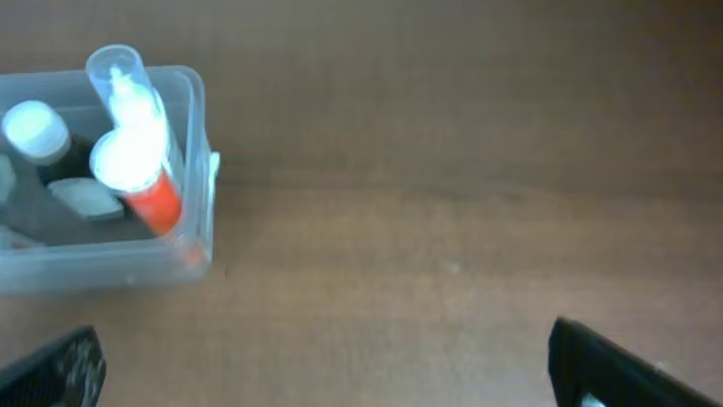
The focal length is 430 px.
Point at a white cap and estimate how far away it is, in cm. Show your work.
Location: (36, 132)
Edges: (18, 150), (55, 113)
Size in the image = √((55 − 18)² + (150 − 113)²) = 52 px
Actual size ≈ 3.0 cm
Distance = focal length × actual size / size in the image = 430 × 3.0 / 52 = 24.8 cm
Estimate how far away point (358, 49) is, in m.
0.435
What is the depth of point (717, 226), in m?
0.346
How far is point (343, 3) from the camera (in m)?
0.466
